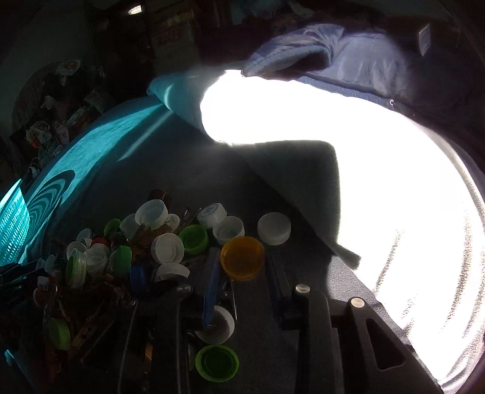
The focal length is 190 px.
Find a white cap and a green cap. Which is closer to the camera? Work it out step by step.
White cap: at (273, 225), depth: about 17.6 cm
Green cap: at (216, 363), depth: about 9.6 cm
Compare the depths: 9.6 < 17.6
Closer: green cap
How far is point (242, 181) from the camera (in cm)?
23.9
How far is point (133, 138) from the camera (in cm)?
41.7
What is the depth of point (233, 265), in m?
0.11
